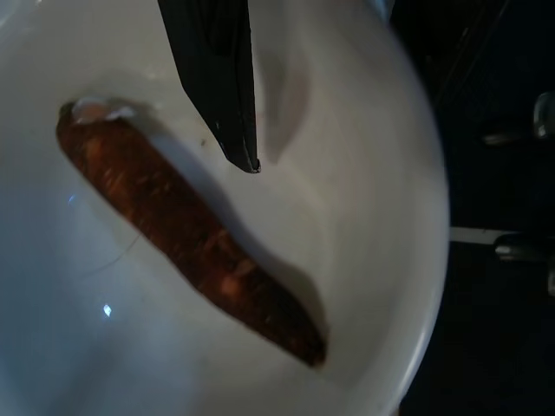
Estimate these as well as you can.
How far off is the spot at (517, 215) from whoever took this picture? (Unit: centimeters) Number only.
79
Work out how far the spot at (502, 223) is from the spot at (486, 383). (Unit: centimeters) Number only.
39
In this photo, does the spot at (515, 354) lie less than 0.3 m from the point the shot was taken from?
no
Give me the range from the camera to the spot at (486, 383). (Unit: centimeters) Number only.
83
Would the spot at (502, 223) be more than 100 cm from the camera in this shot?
no
